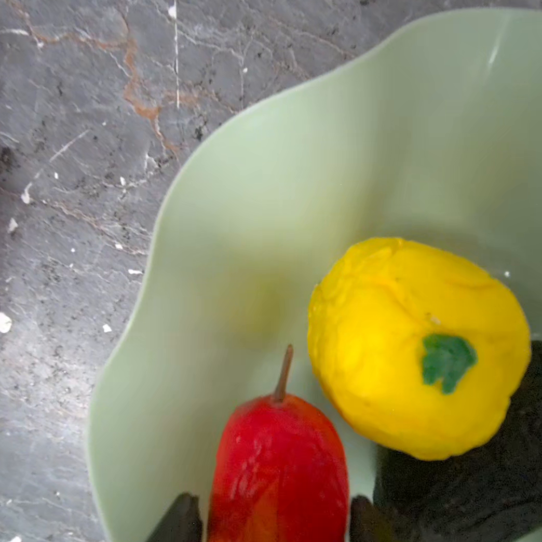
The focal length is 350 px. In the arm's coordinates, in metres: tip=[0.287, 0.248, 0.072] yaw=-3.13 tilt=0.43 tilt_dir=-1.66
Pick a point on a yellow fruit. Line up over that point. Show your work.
Yellow fruit: at (418, 327)
Spot straight below the gripper: (277, 508)
Gap right in the image ≈ 0.040 m
Gap up in the image ≈ 0.046 m
Image right, in the arm's axes = (cos(yaw), sin(yaw)) = (cos(-3.13), sin(-3.13)) = (-1.000, -0.012)
Image up, in the arm's axes = (-sin(yaw), cos(yaw)) = (0.012, -1.000)
Move = gap right * image right + gap up * image up = 0.040 * (-1.000, -0.012) + 0.046 * (0.012, -1.000) = (-0.039, -0.046) m
Target = tip + move = (0.287, 0.248) + (-0.039, -0.046) = (0.248, 0.202) m
Length of the move = sqrt((-0.039)^2 + (-0.046)^2) = 0.060 m
Lined up to begin with (within 0.02 m)? 0.060 >= 0.02, so no
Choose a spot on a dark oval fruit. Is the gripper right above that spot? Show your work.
Dark oval fruit: at (459, 504)
Spot straight below the gripper: (277, 508)
Gap right in the image ≈ 0.060 m
Gap up in the image ≈ -0.010 m
Image right, in the arm's axes = (cos(yaw), sin(yaw)) = (cos(-3.13), sin(-3.13)) = (-1.000, -0.012)
Image up, in the arm's axes = (-sin(yaw), cos(yaw)) = (0.012, -1.000)
Move = gap right * image right + gap up * image up = 0.060 * (-1.000, -0.012) + (-0.010) * (0.012, -1.000) = (-0.060, 0.009) m
Target = tip + move = (0.287, 0.248) + (-0.060, 0.009) = (0.227, 0.257) m
Length of the move = sqrt((-0.060)^2 + 0.009^2) = 0.061 m
Lined up (within 0.02 m)? 0.061 >= 0.02, so no
